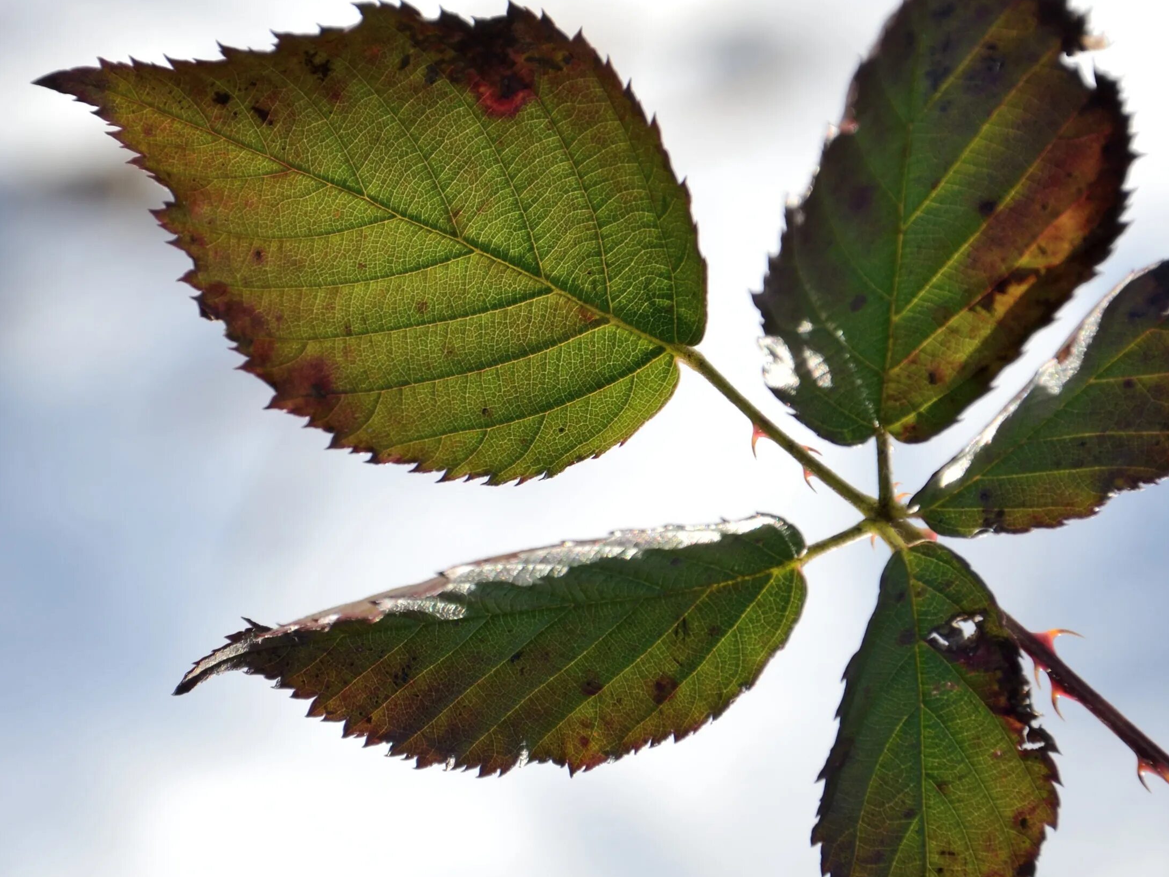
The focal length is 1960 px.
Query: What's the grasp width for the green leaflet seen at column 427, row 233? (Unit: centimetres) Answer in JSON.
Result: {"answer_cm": 4.0}
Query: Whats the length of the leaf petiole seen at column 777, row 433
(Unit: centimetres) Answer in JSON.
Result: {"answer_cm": 2.4}
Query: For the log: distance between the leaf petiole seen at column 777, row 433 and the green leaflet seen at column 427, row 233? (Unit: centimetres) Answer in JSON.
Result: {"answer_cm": 3.6}
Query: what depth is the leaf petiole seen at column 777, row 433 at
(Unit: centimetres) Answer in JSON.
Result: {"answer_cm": 17.6}
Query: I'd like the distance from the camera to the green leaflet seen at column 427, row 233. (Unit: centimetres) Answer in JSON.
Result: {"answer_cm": 16.8}
